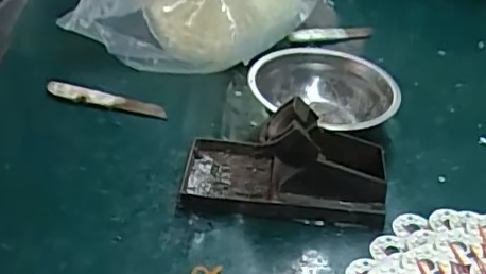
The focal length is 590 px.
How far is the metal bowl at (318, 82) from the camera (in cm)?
52.3
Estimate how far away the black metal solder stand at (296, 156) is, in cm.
43.1
